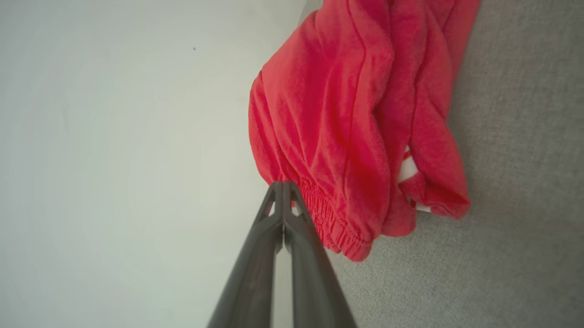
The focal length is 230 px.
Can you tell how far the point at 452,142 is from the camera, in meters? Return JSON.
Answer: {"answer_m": 0.131}
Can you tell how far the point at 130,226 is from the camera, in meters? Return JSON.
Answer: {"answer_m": 0.587}
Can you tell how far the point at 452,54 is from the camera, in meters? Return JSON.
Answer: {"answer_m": 0.134}
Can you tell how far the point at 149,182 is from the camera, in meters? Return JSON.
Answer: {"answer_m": 0.563}
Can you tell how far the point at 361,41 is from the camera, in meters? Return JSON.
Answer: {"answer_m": 0.124}
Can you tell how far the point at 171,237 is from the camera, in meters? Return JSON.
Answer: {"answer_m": 0.626}
